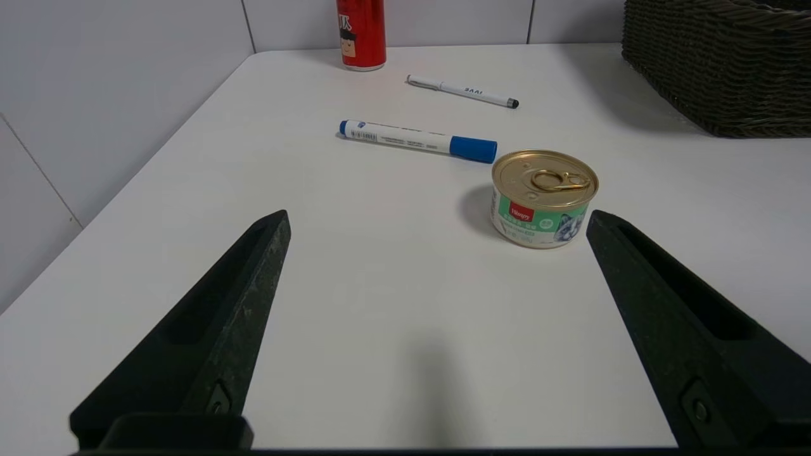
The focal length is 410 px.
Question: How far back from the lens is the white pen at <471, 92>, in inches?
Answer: 17 inches.

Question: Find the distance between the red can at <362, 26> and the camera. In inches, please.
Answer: 19 inches.

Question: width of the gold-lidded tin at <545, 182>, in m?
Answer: 0.06 metres.

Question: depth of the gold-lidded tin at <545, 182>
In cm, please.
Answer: 26 centimetres.

